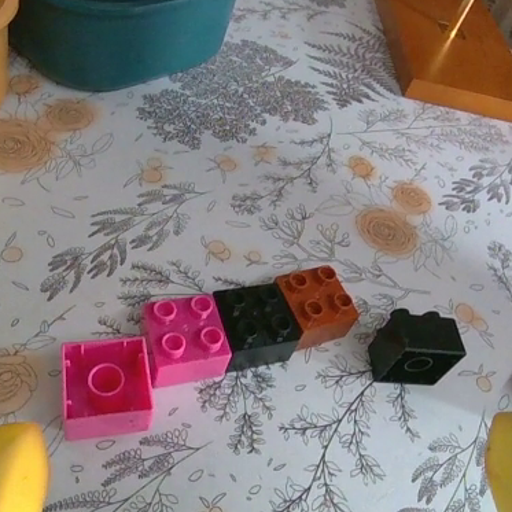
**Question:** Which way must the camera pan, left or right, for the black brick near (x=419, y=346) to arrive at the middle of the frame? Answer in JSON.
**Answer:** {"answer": "right"}

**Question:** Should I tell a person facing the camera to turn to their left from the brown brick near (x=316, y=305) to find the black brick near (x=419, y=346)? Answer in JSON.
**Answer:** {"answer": "yes"}

